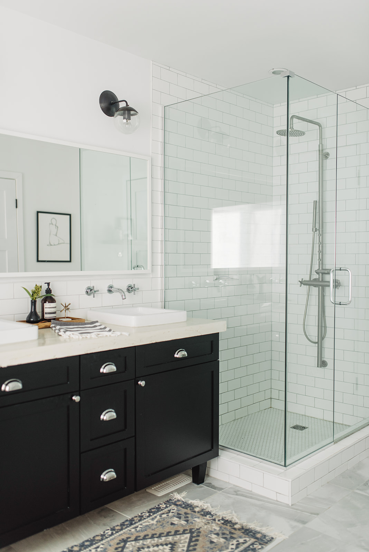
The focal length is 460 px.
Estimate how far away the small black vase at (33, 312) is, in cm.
254.5
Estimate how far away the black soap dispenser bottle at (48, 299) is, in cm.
263.3
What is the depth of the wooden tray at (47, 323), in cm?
254.3
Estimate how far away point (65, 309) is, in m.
2.78
